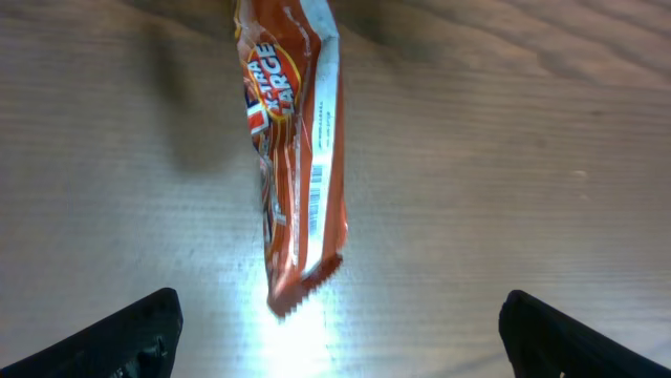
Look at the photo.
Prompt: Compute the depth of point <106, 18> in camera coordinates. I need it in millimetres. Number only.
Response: 135

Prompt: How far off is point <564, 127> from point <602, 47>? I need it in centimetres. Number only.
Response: 4.7

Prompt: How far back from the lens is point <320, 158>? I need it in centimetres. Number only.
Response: 13.9

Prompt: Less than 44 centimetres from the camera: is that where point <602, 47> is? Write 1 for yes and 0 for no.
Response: 1

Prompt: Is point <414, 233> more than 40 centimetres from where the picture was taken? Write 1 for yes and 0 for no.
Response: 0

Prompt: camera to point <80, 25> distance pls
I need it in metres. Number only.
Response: 0.134

